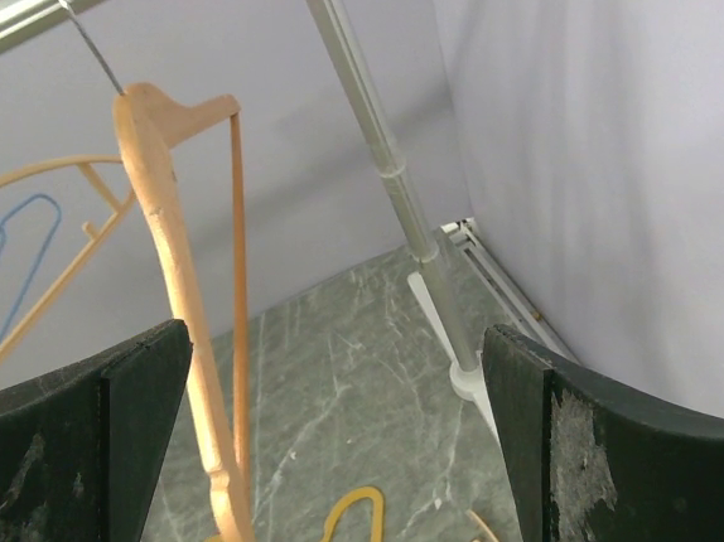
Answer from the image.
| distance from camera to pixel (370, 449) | 0.615 m |
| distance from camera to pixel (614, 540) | 0.075 m |
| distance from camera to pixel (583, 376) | 0.100 m |
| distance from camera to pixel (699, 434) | 0.065 m |
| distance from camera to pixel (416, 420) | 0.622 m |
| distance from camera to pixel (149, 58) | 0.524 m |
